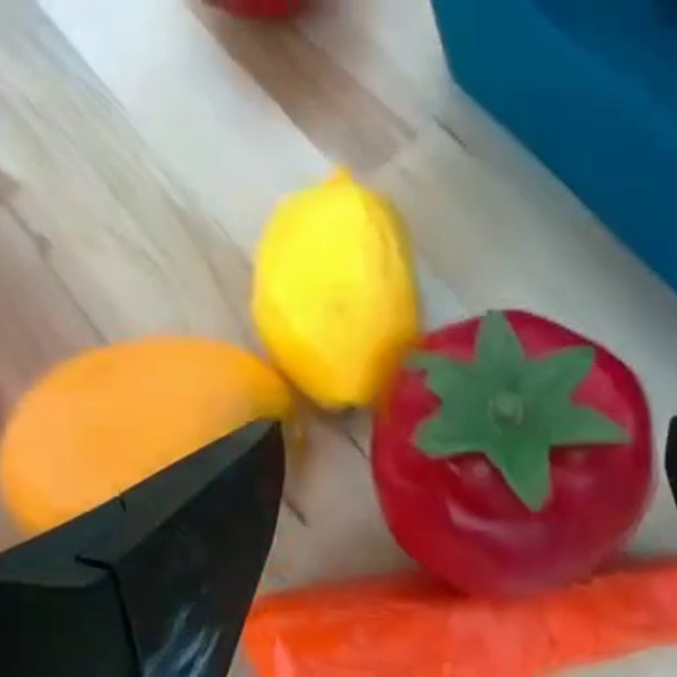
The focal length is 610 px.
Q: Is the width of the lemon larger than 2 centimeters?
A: Yes
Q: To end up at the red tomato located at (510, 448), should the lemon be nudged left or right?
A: Right
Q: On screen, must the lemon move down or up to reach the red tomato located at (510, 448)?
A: Down
